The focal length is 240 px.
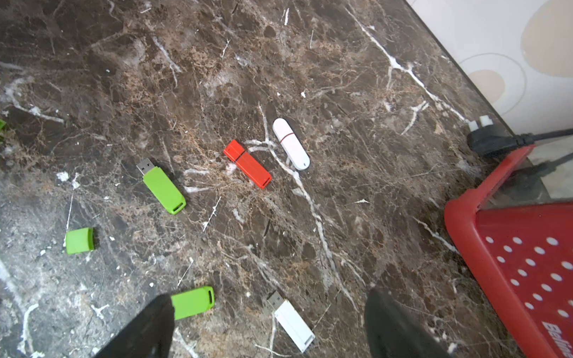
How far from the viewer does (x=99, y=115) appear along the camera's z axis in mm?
216

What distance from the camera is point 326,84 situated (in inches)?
11.69

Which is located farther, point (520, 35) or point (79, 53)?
point (520, 35)

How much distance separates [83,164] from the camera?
20.4cm

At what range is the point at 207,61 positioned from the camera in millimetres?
257

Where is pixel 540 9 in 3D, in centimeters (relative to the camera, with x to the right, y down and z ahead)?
(32.4, -20.3, 31.6)

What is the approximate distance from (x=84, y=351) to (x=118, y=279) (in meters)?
0.052

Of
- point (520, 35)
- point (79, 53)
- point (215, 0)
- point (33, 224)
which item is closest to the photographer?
point (33, 224)

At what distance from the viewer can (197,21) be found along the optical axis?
264 millimetres

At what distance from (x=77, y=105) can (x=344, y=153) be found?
28.0cm

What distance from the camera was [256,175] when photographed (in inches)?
9.48

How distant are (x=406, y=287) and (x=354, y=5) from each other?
34.9cm

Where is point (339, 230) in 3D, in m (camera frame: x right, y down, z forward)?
(0.056, 0.052, 0.264)

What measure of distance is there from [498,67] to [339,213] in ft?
1.123

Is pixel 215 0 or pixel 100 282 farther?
pixel 215 0

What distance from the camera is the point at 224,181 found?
0.781 feet

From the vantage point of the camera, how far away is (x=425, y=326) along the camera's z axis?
0.270 m

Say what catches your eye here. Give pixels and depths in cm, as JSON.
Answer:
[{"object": "uncapped green USB drive", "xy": [165, 187], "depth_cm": 21.3}, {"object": "red drive", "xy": [248, 164], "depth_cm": 24.1}, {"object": "uncapped white drive", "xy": [291, 321], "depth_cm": 22.5}]
